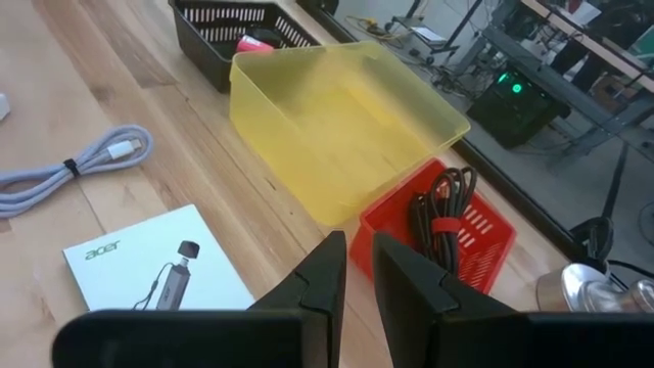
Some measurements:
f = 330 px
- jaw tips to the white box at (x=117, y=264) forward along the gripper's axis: 8 cm
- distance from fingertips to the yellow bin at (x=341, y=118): 35 cm
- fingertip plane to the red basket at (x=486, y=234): 21 cm
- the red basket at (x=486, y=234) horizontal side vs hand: Right
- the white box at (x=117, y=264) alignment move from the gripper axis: Left: 14 cm, down: 6 cm
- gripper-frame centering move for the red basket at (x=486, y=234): Right: 16 cm, down: 11 cm
